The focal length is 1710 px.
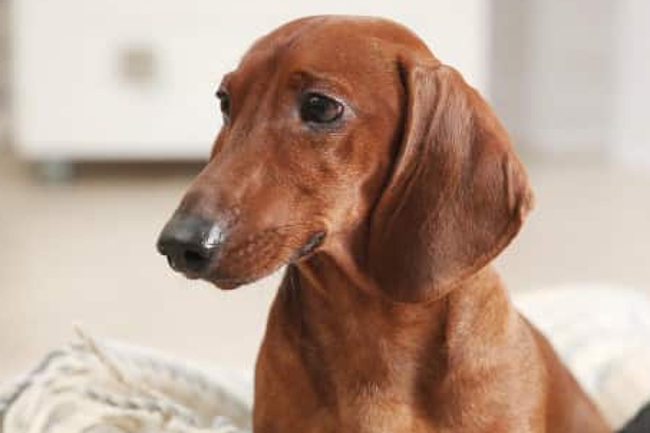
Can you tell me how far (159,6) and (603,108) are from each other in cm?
96

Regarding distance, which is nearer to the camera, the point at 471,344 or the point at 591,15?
the point at 471,344

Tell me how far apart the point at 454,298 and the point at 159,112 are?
79.9 inches

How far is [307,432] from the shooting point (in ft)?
3.71

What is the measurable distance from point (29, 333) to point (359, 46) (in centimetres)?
134

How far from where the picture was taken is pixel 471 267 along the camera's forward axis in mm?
1066

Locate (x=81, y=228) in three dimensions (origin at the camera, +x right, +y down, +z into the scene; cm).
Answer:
(-40, 2, 285)

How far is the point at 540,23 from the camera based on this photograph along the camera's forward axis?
137 inches

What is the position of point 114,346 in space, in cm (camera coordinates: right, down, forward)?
(-17, 11, 143)

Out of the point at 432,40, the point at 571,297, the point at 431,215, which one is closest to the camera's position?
the point at 431,215

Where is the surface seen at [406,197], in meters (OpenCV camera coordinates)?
(0.05, -0.01, 1.07)

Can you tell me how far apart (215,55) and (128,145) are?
0.75 feet

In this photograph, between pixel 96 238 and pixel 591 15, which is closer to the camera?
pixel 96 238

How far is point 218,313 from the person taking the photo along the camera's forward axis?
2392 mm

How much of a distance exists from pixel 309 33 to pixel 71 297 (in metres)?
1.47

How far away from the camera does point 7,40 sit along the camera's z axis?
3625 mm

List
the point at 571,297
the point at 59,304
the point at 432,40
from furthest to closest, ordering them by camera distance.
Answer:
the point at 432,40 > the point at 59,304 > the point at 571,297

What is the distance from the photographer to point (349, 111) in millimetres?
1036

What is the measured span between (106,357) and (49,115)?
5.79 feet

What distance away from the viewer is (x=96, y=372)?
139cm

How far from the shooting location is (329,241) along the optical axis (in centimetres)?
105

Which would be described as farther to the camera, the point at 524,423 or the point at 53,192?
the point at 53,192

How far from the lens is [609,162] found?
336cm
